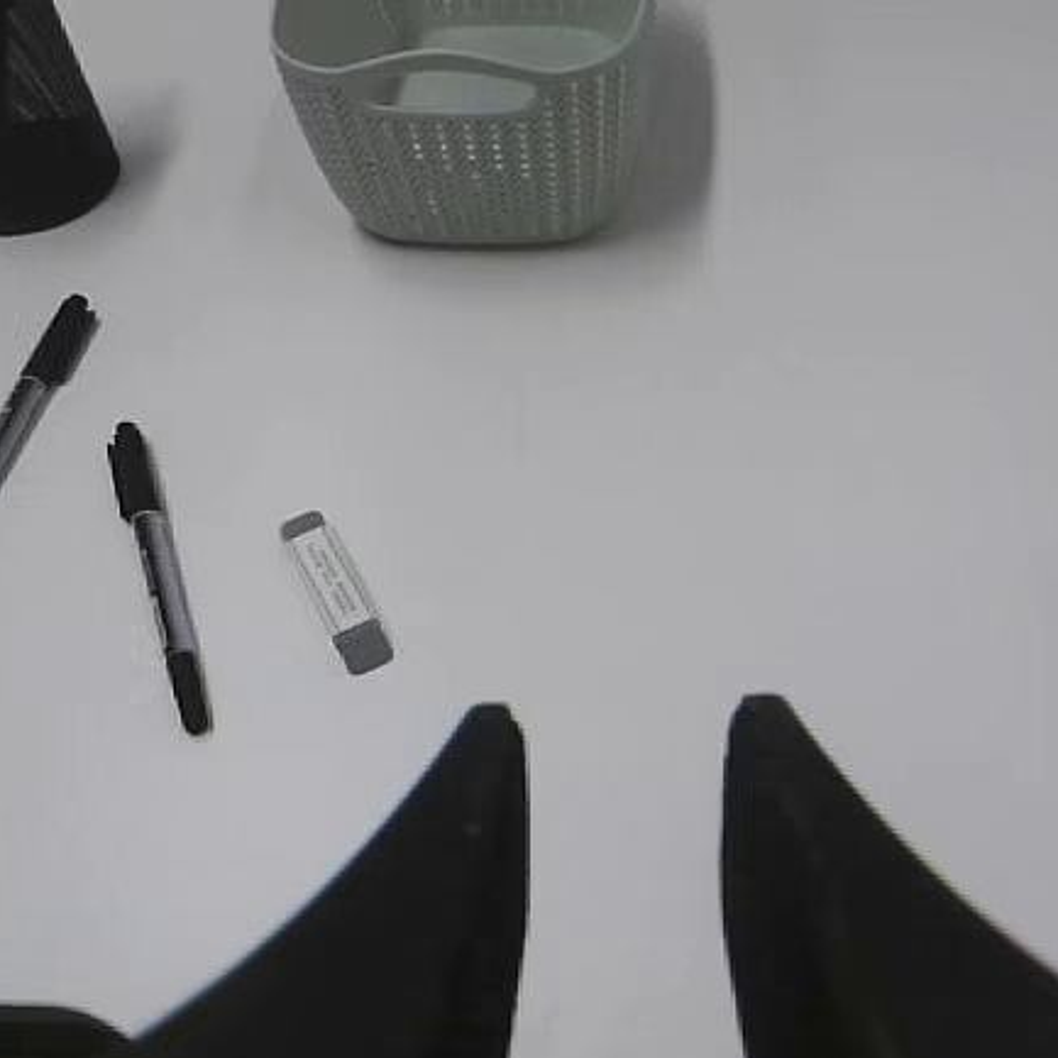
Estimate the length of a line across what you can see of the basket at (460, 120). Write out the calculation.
Actual size ≈ 13.3 cm
Opposite edges: (301, 122), (641, 122)
Size in pixels = 641 − 301 = 340 px
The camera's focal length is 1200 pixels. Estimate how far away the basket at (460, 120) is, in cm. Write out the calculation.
Depth = focal length × actual size / size in pixels = 1200 × 13.3 / 340 = 46.9 cm
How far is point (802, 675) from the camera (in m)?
0.381
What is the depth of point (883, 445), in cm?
43.9
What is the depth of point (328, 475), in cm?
43.8
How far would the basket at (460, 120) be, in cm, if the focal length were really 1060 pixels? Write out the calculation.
Depth = focal length × actual size / size in pixels = 1060 × 13.3 / 340 = 41.5 cm
